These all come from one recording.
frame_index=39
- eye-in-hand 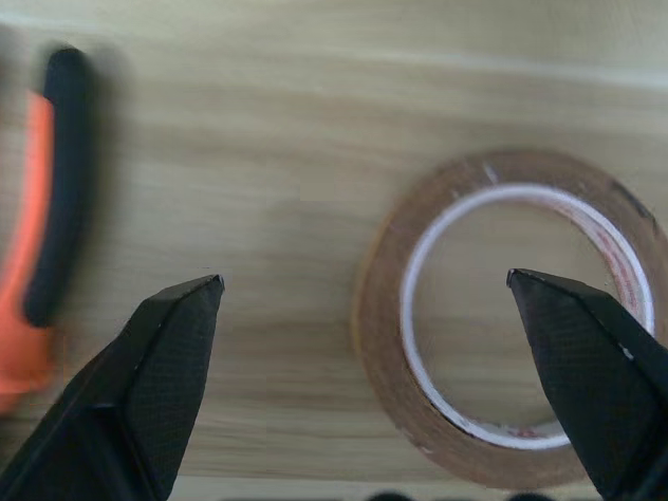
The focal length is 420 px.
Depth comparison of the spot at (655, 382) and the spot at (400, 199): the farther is the spot at (400, 199).
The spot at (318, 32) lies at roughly 14.0 centimetres from the camera.
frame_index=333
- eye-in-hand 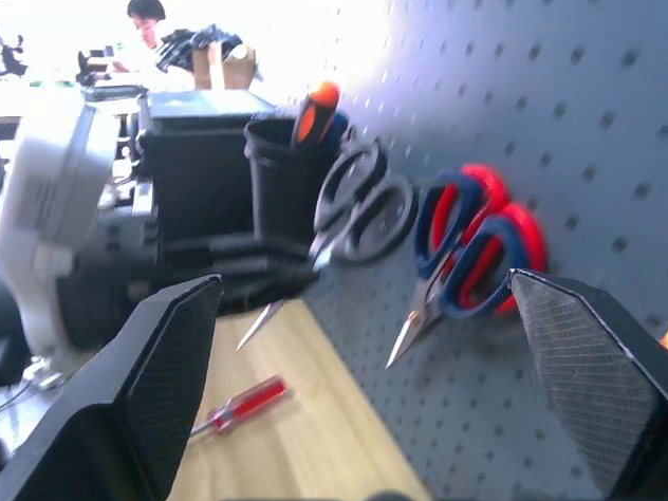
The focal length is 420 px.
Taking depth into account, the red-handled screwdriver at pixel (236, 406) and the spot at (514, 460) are 26.6 centimetres apart.
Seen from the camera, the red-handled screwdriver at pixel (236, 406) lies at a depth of 42.1 centimetres.
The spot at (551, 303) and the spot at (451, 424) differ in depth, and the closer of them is the spot at (551, 303).
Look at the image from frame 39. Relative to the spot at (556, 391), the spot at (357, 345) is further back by 4.6 centimetres.
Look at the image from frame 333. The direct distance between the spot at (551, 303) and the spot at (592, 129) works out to 13.9 centimetres.
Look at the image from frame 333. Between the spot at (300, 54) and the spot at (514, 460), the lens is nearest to the spot at (514, 460).
